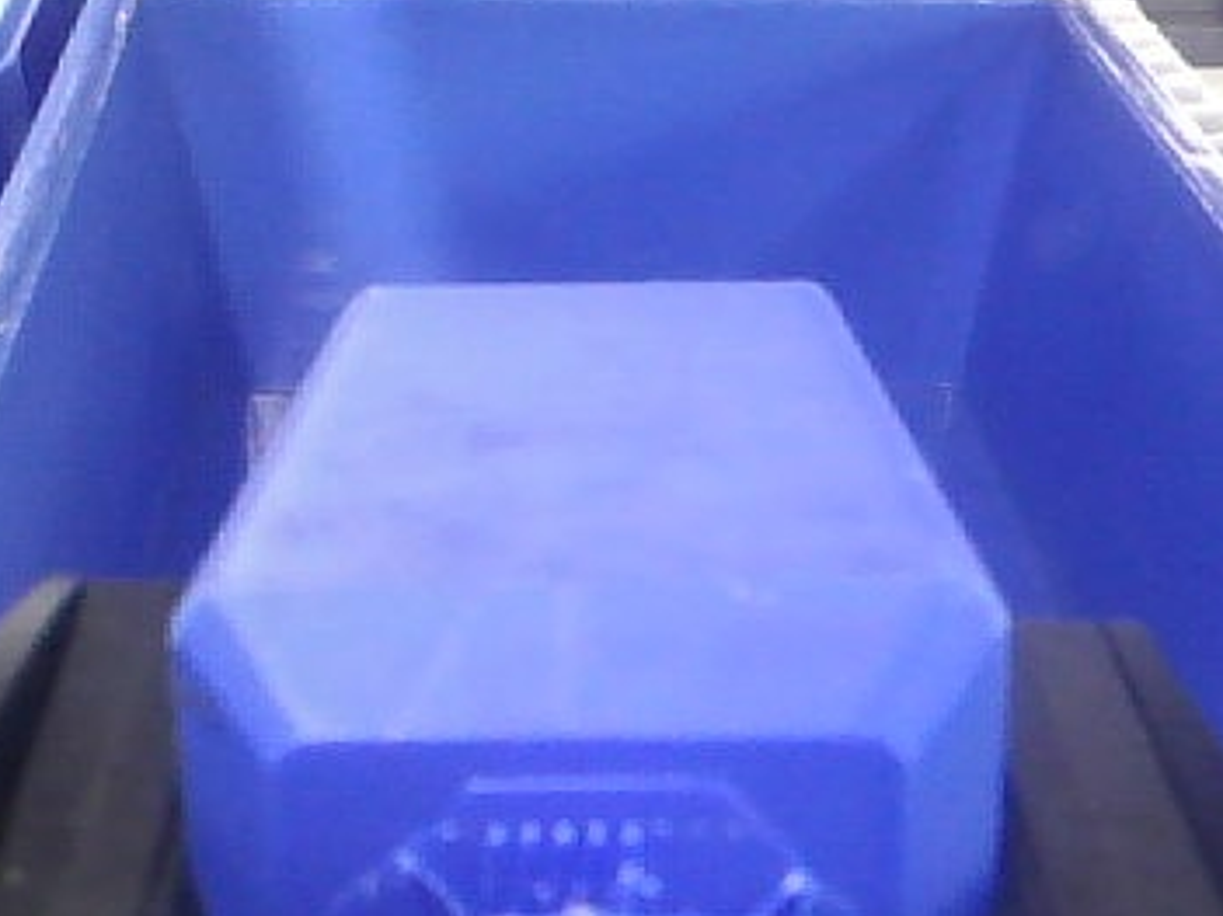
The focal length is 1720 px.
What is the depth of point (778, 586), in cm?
8.5
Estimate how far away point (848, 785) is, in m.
0.08
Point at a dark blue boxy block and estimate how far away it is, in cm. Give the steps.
Position in the image: (594, 621)
Edges: (186, 773), (998, 773)
Size in the image = 998 - 186 = 812 px
True size ~ 4.0 cm
Distance from the camera = focal length * true size / size in the image = 1720 * 4.0 / 812 = 8.5 cm
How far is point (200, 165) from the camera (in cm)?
63.6
